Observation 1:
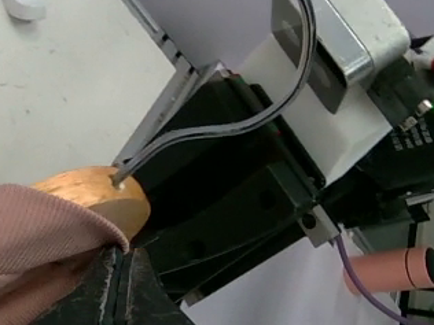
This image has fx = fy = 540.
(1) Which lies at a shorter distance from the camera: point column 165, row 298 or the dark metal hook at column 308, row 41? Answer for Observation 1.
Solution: point column 165, row 298
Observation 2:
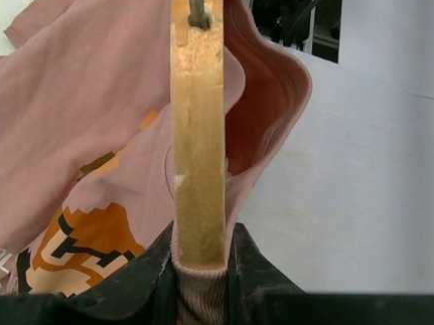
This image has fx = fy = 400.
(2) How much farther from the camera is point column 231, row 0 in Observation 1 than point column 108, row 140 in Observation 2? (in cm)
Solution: 38.7 centimeters
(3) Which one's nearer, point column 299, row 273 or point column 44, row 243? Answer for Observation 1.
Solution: point column 44, row 243
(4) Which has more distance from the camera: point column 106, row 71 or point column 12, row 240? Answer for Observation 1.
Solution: point column 106, row 71
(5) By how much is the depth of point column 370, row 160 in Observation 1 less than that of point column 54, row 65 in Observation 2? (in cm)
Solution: 7.7 centimeters
